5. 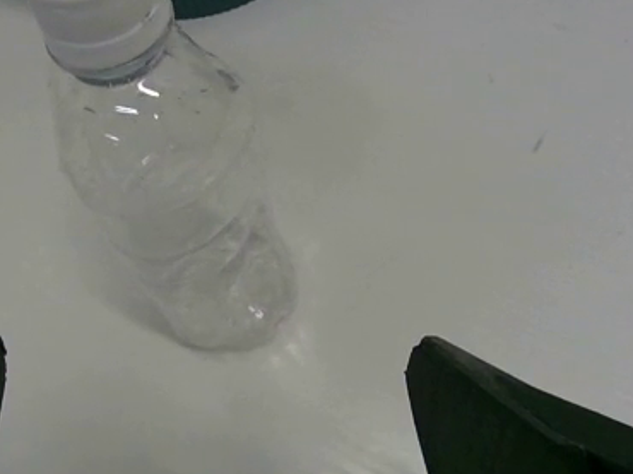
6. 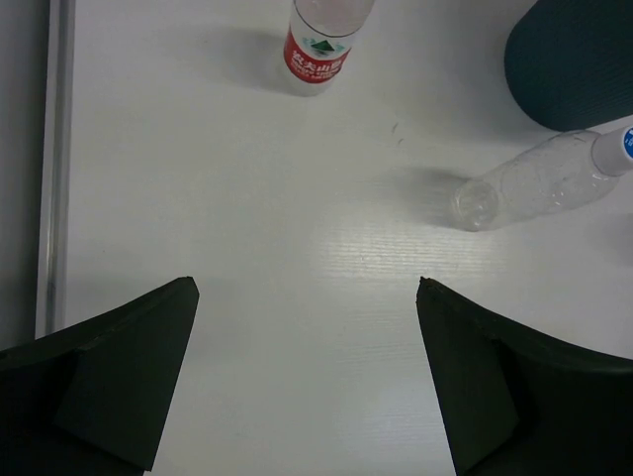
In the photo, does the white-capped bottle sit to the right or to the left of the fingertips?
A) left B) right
B)
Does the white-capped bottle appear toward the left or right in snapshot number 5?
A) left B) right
A)
